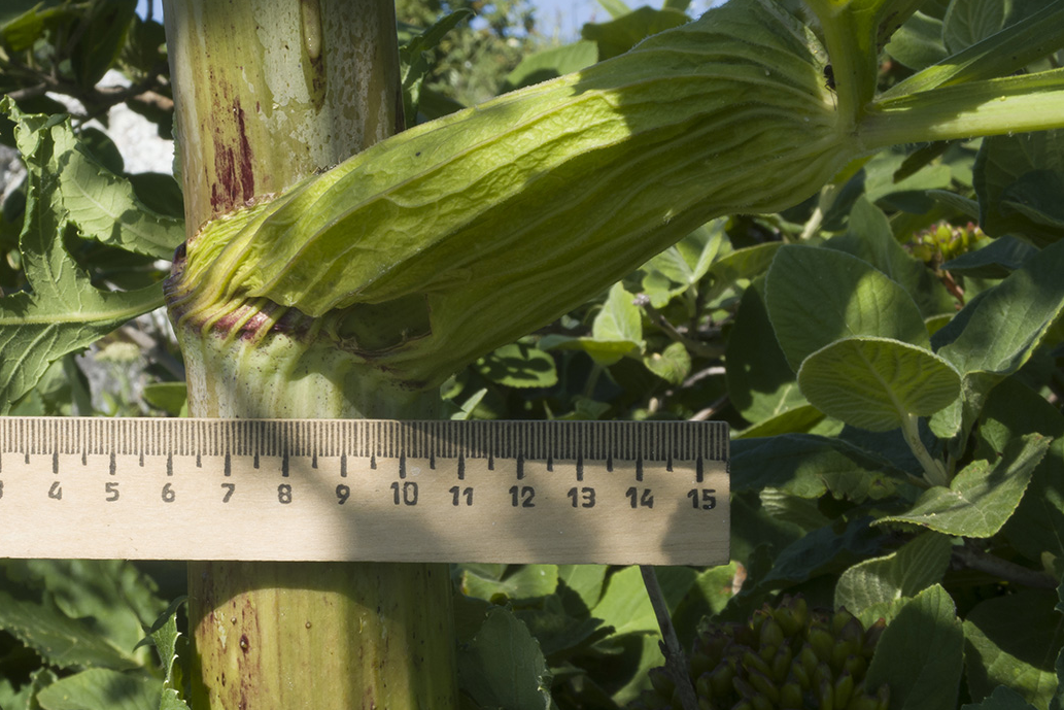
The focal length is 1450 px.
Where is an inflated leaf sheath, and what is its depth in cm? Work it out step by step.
Position in the image: (528, 193)
Edge pixels: (189, 323), (826, 82)
Span in pixels = √((826 - 189)² + (323 - 82)²) = 681 px
Real span ≈ 11.7 cm
Depth = focal length · real span / span in pixels = 1450 · 11.7 / 681 = 24.9 cm
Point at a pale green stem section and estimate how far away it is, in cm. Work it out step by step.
Position in the image: (923, 453)
Edge pixels: (902, 415), (941, 484)
Span in pixels = √((941 - 902)² + (484 - 415)²) = 79 px
Real span ≈ 1.8 cm
Depth = focal length · real span / span in pixels = 1450 · 1.8 / 79 = 33.0 cm
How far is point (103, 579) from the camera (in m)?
0.381
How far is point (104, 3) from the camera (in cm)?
45.7
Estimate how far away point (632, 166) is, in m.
0.246
